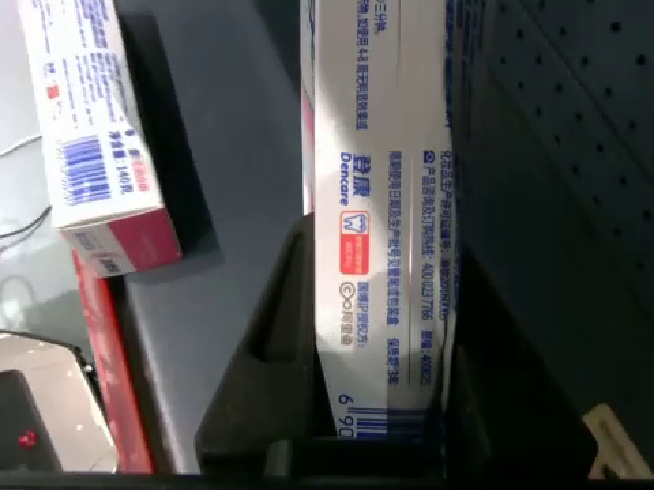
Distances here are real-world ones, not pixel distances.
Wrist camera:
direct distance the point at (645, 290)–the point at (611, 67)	14 cm
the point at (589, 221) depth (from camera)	31 cm
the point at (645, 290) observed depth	28 cm
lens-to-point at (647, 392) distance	26 cm
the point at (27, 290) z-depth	109 cm
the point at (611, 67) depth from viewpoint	27 cm
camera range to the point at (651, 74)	25 cm
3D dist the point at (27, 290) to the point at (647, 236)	124 cm
